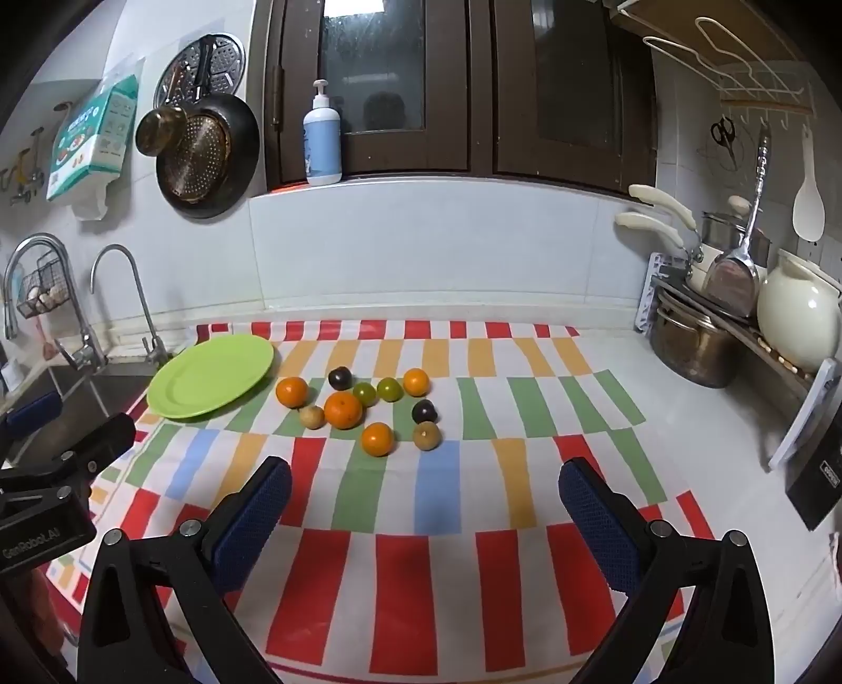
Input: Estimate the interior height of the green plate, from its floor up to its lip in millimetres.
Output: 14
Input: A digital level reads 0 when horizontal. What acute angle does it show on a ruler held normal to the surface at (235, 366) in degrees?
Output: 86
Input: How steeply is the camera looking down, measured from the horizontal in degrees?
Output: 28
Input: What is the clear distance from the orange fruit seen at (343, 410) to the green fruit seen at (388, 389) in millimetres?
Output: 40
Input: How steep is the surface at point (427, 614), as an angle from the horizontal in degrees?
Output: 0
